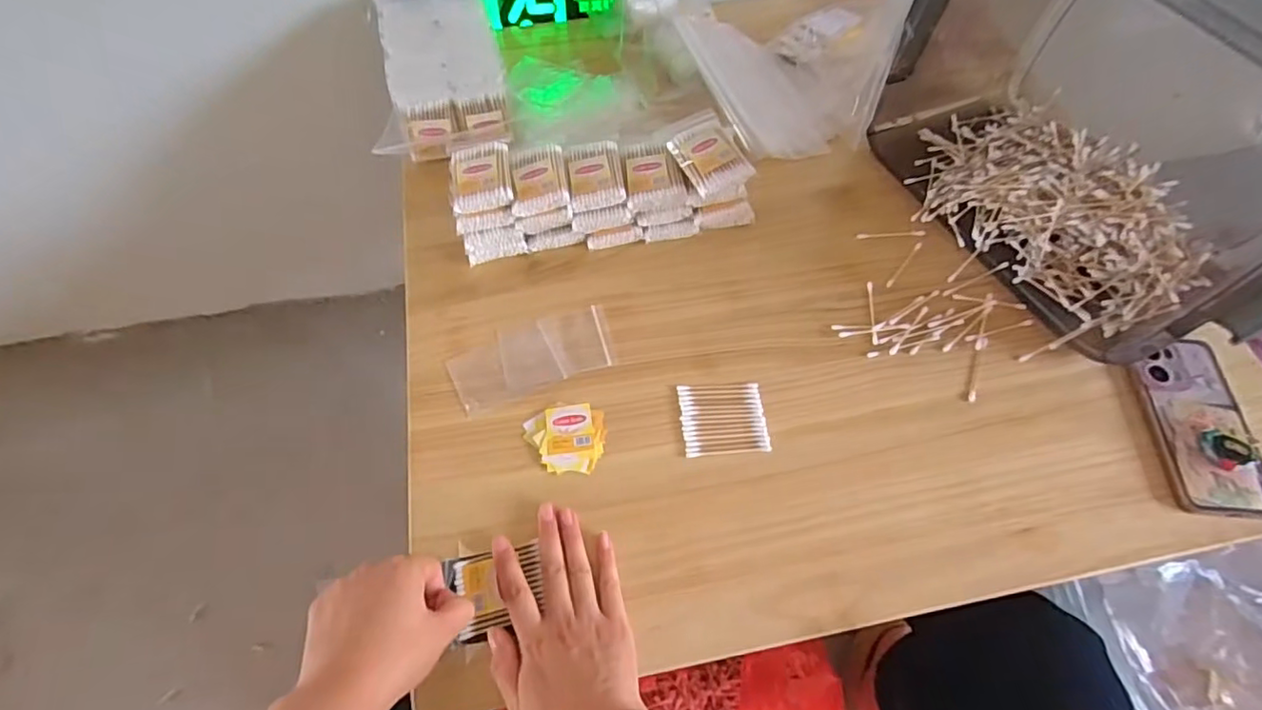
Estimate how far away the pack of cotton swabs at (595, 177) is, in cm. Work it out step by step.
Edge pixels: (588, 143), (600, 209)
Physical span ≈ 6.6 cm
Span in pixels = sqrt((600 - 588)^2 + (209 - 143)^2) = 67 px
Focal length ≈ 600 px
Distance from the camera = focal length * physical span / span in pixels = 600 * 6.6 / 67 = 59.1 cm
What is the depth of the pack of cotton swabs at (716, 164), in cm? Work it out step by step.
Edge pixels: (692, 126), (735, 189)
Physical span ≈ 7.4 cm
Span in pixels = sqrt((735 - 692)^2 + (189 - 126)^2) = 76 px
Distance from the camera = focal length * physical span / span in pixels = 600 * 7.4 / 76 = 58.4 cm
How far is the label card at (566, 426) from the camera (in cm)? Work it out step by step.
Edge pixels: (569, 405), (569, 453)
Physical span ≈ 4.1 cm
Span in pixels = 453 - 405 = 48 px
Distance from the camera = focal length * physical span / span in pixels = 600 * 4.1 / 48 = 51.2 cm
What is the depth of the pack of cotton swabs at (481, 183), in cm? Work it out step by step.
Edge pixels: (481, 143), (481, 212)
Physical span ≈ 6.7 cm
Span in pixels = 212 - 143 = 69 px
Distance from the camera = focal length * physical span / span in pixels = 600 * 6.7 / 69 = 58.3 cm
